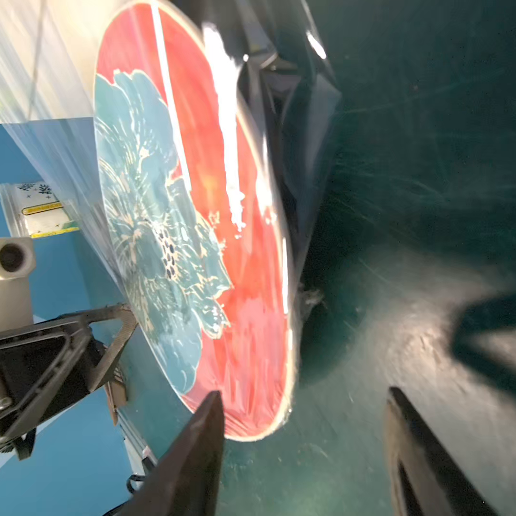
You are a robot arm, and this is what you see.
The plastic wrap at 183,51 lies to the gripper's left.
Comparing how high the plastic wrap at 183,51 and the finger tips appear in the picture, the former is higher.
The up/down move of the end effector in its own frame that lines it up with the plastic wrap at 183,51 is 92 millimeters up.
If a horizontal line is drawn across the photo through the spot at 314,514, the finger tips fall above it.
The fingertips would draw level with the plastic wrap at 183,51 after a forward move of 65 millimeters.
